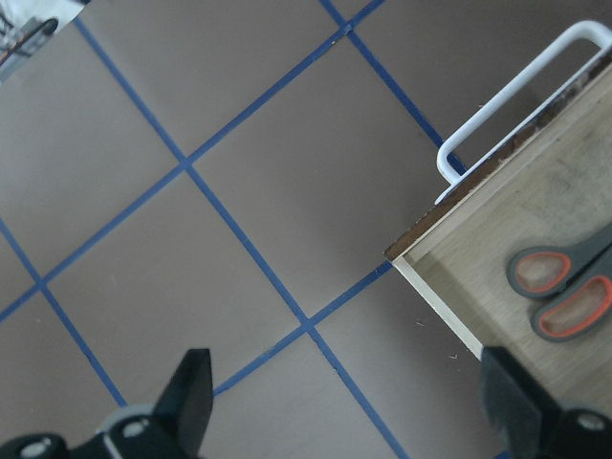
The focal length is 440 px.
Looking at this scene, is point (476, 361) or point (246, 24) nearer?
point (476, 361)

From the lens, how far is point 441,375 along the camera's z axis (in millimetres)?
480

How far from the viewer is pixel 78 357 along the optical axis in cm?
53.0

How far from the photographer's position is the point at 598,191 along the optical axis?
37.5cm

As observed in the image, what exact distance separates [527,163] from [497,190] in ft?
0.110

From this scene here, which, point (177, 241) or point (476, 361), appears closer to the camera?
point (476, 361)

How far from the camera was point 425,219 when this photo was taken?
364mm

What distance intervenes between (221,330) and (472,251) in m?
0.291

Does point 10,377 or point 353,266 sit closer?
point 353,266

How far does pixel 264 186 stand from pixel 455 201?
23.4 cm

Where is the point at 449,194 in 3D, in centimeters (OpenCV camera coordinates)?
(11.1, -2.7, 35.2)

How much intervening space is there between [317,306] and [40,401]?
35.8 centimetres

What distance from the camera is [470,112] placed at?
491 mm

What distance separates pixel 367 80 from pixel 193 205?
0.249m

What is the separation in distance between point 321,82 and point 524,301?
31.9 centimetres

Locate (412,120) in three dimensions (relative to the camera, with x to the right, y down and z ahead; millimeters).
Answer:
(116, -122, 499)

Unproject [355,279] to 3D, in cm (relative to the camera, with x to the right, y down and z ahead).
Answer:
(5.1, 5.8, 49.7)

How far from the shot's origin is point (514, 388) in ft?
0.402

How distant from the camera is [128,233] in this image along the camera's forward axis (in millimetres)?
533

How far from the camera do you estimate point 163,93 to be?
539 mm

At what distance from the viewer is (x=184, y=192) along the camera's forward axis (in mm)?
527
